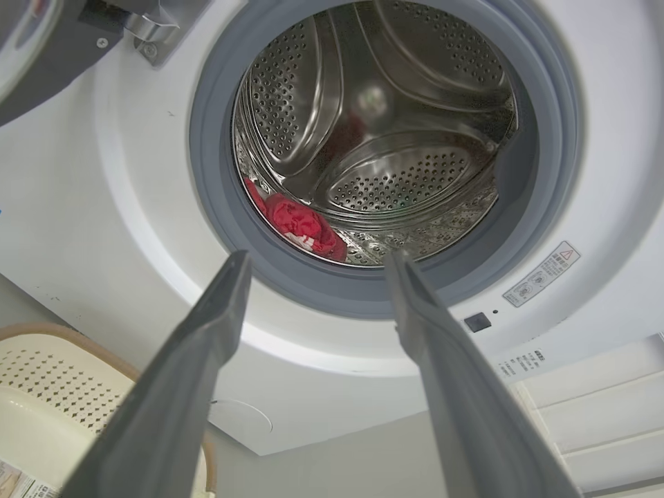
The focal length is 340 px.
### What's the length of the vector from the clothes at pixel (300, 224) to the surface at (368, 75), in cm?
33 cm

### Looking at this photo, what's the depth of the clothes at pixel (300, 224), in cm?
48 cm

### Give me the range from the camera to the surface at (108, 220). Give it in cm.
35 cm

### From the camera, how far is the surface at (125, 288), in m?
0.41 m

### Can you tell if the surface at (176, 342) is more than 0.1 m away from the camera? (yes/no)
no

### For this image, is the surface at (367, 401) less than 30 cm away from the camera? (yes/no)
no

